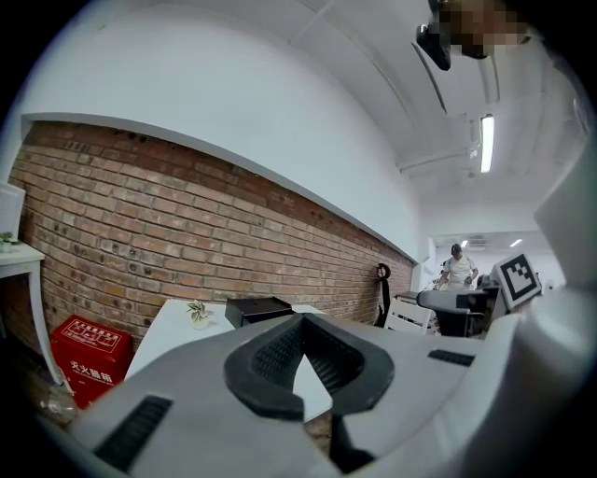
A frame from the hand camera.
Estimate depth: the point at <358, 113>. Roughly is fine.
Approximately 1.26 m.

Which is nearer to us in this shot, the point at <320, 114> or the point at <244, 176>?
That's the point at <244, 176>.

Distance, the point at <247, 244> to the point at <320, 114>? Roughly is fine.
They're about 1.09 m apart.

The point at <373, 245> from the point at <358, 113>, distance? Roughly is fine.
1.58 m or so.

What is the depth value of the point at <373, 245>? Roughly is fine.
The camera is 1.47 m from the point at <373, 245>.

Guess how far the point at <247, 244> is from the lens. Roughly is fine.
Its depth is about 0.70 m.

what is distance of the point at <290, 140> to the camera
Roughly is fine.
It's 0.70 m away.

